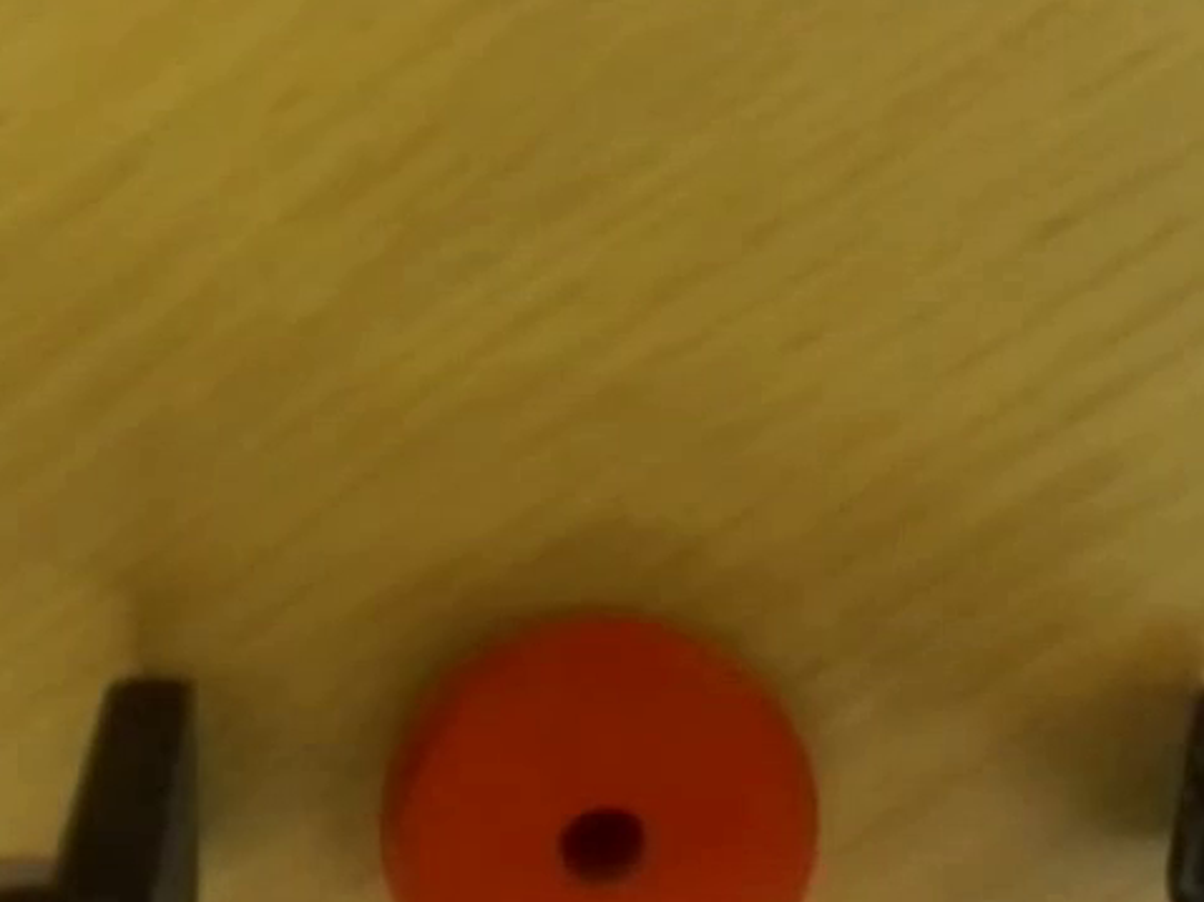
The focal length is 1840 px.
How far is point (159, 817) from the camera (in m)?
0.131
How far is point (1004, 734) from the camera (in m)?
0.163
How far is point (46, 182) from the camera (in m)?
0.148
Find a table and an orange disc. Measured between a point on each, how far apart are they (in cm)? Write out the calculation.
Table: pixel (868, 84), depth ≈ 14.8 cm
Orange disc: pixel (604, 737), depth ≈ 15.2 cm
Offset in the image plane ≈ 5.7 cm
Depth offset = 15.2 - 14.8 = 0.4 cm
Straight-line distance = √(offset in the image plane² + depth offset²) = √(5.7² + 0.4²) = 5.7 cm
